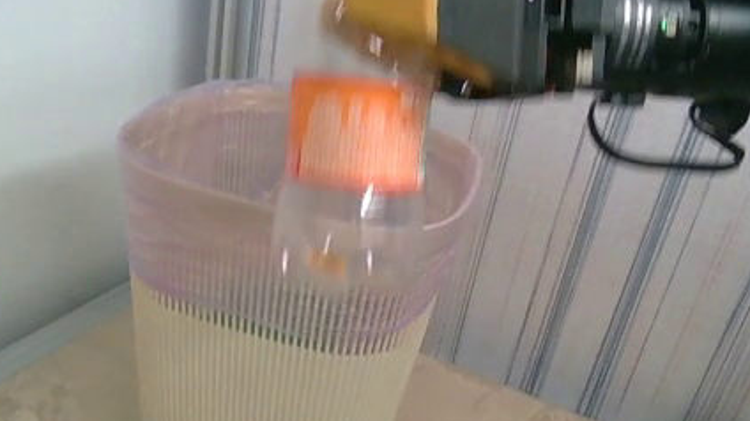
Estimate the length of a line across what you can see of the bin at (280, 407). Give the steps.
Actual size ≈ 21.4 cm
Opposite edges: (130, 267), (417, 352)
Size in the image = √((417 − 130)² + (352 − 267)²) = 299 px
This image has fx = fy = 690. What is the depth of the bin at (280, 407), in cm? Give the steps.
Distance from the camera = focal length × actual size / size in the image = 690 × 21.4 / 299 = 49.4 cm
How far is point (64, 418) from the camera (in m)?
0.63
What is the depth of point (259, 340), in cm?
46.8
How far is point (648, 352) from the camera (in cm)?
79.6
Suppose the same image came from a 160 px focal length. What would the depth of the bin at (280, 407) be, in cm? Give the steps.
Distance from the camera = focal length × actual size / size in the image = 160 × 21.4 / 299 = 11.5 cm
